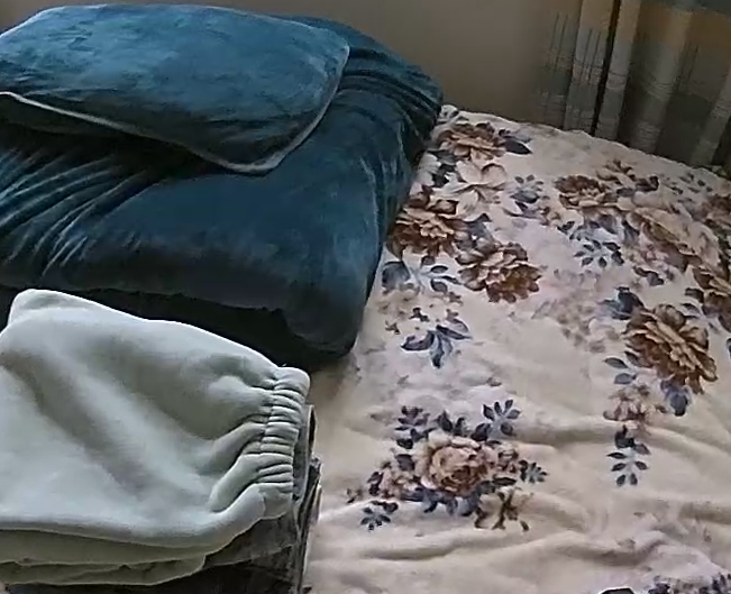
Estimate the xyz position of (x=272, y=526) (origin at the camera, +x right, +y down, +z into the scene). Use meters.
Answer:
(-0.074, 0.184, 0.526)

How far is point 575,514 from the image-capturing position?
762 mm

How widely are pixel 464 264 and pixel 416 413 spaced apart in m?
0.32

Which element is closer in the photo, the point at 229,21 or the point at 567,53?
the point at 229,21

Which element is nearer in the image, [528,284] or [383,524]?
[383,524]

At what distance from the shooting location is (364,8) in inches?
62.20

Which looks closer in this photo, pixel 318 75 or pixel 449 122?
pixel 318 75

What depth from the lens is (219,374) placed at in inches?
21.36

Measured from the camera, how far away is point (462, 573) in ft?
2.28

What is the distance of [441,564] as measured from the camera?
0.70 m

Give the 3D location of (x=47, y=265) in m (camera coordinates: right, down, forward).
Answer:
(-0.414, -0.050, 0.831)

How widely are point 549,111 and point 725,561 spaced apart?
3.867ft

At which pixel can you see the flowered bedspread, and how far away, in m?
[578,420], 0.867 m

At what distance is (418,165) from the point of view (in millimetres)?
1277

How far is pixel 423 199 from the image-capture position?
1208 millimetres

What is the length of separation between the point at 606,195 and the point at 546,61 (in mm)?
467

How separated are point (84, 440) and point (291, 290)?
35.7 centimetres

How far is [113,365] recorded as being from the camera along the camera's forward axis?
0.54 m
